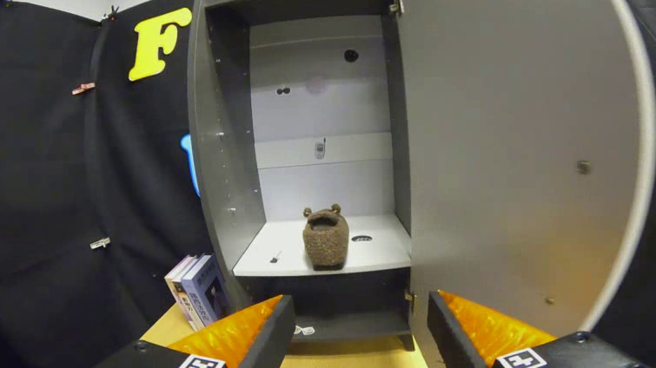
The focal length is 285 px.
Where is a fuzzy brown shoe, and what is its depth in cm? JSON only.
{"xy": [326, 238], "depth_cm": 46.6}
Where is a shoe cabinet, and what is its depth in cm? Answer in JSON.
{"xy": [312, 140], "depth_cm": 69.0}
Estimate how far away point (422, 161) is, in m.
0.39
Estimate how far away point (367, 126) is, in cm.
69.7
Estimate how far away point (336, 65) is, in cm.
65.8
